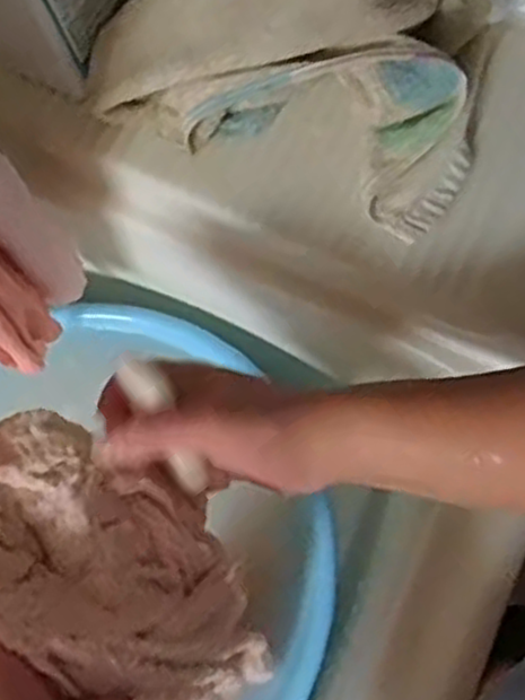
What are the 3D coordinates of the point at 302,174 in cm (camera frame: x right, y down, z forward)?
(2.4, -10.6, 49.8)

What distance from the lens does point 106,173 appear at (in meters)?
0.531

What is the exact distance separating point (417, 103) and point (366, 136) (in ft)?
0.123

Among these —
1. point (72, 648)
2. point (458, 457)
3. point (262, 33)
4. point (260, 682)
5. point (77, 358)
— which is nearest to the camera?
point (72, 648)

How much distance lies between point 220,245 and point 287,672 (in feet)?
0.913

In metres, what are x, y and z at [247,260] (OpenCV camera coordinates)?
(-0.009, -0.059, 0.539)

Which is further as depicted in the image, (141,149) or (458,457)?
(141,149)

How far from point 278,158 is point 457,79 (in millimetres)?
116

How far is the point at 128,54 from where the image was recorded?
476 millimetres

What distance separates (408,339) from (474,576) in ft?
0.472

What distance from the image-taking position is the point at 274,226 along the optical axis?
49.5cm

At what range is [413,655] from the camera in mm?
477

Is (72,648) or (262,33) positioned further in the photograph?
(262,33)

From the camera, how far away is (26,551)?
1.249ft

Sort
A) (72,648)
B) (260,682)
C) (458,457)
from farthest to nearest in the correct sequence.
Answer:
(260,682) → (458,457) → (72,648)

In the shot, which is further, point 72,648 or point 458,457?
point 458,457

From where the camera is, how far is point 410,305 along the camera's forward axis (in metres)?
0.503

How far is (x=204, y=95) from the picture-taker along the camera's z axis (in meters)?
0.461

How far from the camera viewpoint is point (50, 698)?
334mm

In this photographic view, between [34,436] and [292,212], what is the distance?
201 mm

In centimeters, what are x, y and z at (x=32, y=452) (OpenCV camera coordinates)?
(-10.0, 4.3, 37.9)

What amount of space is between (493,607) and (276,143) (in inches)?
11.66

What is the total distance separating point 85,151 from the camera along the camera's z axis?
20.91 inches
